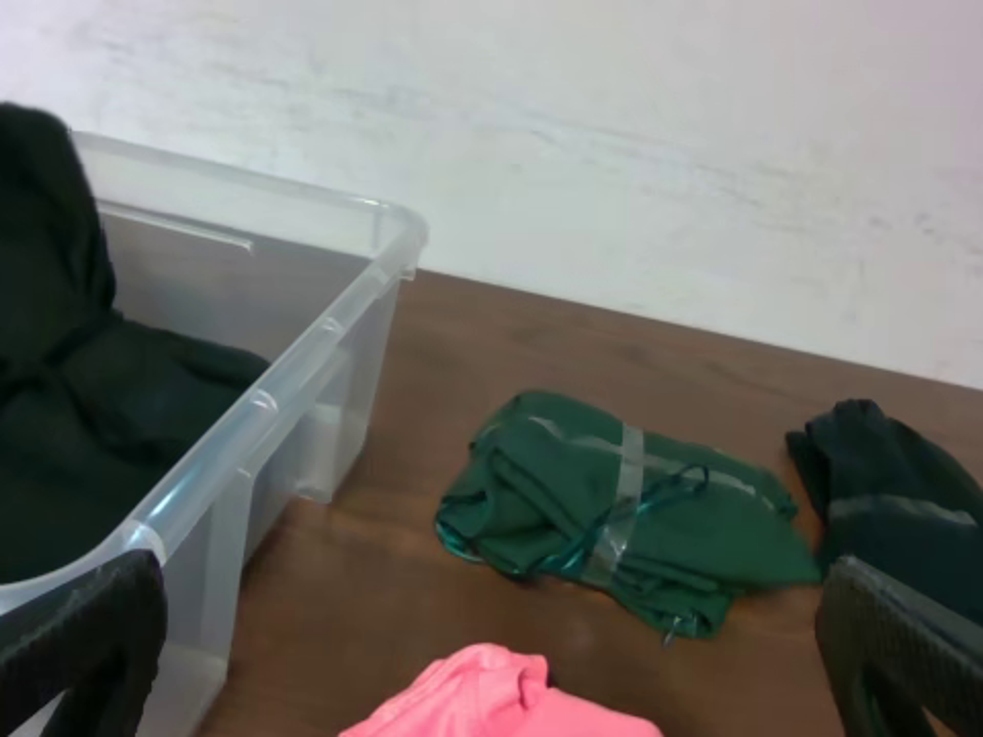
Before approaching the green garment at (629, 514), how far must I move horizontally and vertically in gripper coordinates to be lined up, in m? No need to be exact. right: 0.06 metres and down: 0.12 metres
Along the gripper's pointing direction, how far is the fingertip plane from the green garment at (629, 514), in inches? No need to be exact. 7 inches
